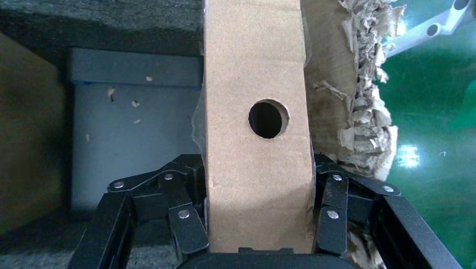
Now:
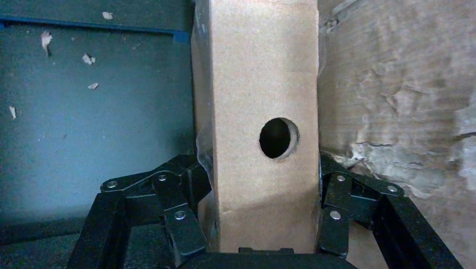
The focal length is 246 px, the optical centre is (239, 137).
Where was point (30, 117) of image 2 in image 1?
[96, 141]
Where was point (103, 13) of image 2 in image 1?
[146, 77]
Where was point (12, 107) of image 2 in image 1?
[87, 134]
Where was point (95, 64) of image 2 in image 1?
[139, 107]
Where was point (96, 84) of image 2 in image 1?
[139, 120]
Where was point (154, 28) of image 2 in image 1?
[178, 83]
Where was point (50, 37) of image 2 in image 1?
[113, 89]
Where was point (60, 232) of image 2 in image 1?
hidden
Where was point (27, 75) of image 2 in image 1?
[97, 114]
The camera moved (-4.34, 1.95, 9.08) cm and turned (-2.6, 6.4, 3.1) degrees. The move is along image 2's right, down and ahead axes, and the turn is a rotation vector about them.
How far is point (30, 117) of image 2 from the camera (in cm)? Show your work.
Same point in image 1: (96, 141)
Lens distortion: small
With the camera's turn undone = (96, 141) rotated by (2.6, -6.4, -3.1) degrees = (57, 139)
Shift in x = 57 − 30 = 27 px
Pixels from centre = 57 − 239 = -182 px
Depth = (focal length × move right − pixels from centre × move ahead) / shift = (246 × (-4.34) − (-182) × 9.08) / 27 = (-1067.64 − (-1652.56)) / 27 = 584.92 / 27 = 21.7 cm
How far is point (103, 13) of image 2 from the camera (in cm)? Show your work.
Same point in image 1: (146, 77)
Lens distortion: small
With the camera's turn undone = (146, 77) rotated by (2.6, -6.4, -3.1) degrees = (108, 68)
Shift in y = 68 − 13 = 55 px
Pixels from centre = 68 − 137 = -69 px
Depth = (focal length × move down − pixels from centre × move ahead) / shift = (246 × 1.95 − (-69) × 9.08) / 55 = (479.7 − (-626.52)) / 55 = 1106.22 / 55 = 20.1 cm
